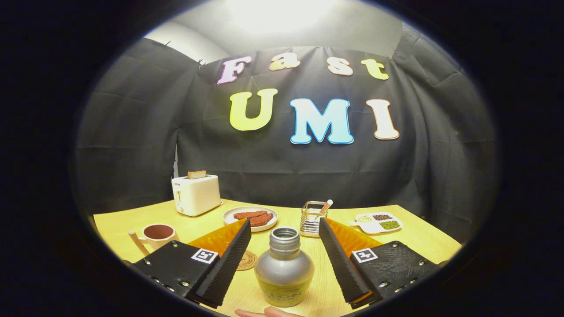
### Estimate how far from the lens the bottle at pixel [284, 268] is.
Approximately 9.9 centimeters.

### Would you say the spot at pixel [280, 201] lies more than 150 centimeters from where the camera is?
no

### How far is the coaster at pixel [247, 260] from me, looking through this camera?
It's 22.9 centimeters away.

